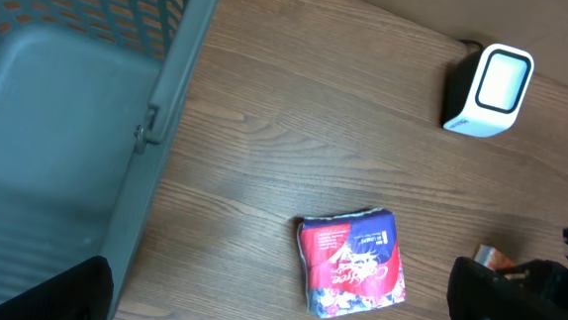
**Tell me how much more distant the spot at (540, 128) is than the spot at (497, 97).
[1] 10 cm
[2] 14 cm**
[1] 10 cm

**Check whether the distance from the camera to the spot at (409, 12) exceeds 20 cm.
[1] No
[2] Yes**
[2] Yes

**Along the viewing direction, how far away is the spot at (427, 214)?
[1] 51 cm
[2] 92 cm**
[1] 51 cm

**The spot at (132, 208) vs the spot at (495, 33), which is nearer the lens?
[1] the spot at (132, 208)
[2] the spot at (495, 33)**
[1] the spot at (132, 208)

